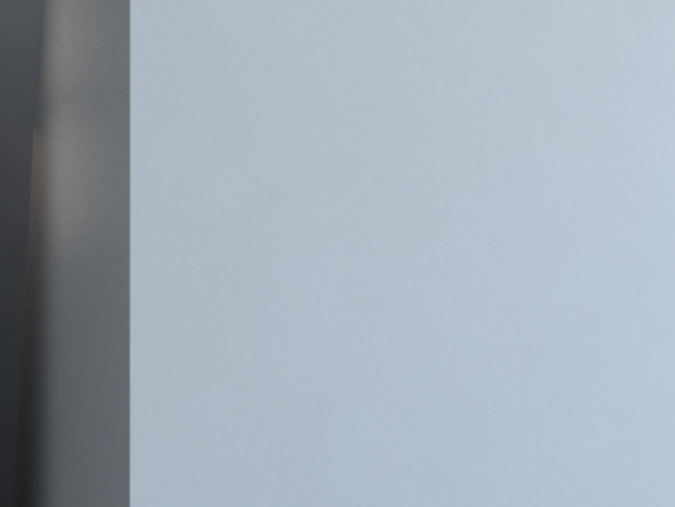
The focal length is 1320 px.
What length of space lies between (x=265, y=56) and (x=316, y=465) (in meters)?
0.30

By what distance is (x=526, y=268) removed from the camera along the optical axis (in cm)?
103

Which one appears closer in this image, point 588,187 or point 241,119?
point 241,119

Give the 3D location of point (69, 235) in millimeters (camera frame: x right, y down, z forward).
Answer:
(-259, -17, 1309)

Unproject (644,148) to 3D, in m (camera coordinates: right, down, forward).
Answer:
(0.25, -0.09, 1.07)

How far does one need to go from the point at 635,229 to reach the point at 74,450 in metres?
0.56

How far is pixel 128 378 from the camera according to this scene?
0.93m

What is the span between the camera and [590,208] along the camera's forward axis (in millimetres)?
1052

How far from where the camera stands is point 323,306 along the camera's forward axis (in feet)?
3.20

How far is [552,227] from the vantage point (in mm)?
1041

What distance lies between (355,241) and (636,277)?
0.24m

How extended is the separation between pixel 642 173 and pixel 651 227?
4cm

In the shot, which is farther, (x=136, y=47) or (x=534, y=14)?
(x=534, y=14)

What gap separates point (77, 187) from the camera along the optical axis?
4.10 ft

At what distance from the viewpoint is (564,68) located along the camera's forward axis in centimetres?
105

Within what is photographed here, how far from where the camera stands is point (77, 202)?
1.25 meters

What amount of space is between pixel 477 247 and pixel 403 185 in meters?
0.08

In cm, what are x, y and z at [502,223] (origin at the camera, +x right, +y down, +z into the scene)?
(13, -2, 103)

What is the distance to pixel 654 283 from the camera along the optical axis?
107 cm

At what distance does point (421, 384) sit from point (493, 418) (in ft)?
0.22

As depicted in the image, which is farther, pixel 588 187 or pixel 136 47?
pixel 588 187
